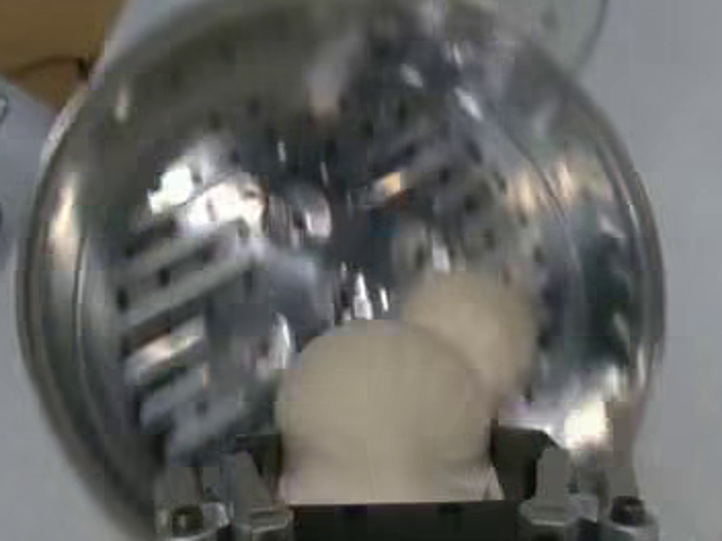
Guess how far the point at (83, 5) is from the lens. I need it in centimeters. 139.3 cm.
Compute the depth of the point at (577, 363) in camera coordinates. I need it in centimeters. 34.6 cm.
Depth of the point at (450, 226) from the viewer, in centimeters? 38.4 cm.
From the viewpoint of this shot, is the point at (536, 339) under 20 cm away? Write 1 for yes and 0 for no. 0
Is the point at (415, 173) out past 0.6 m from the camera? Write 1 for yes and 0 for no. 0
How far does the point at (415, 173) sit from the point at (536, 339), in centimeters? 11.6 cm.
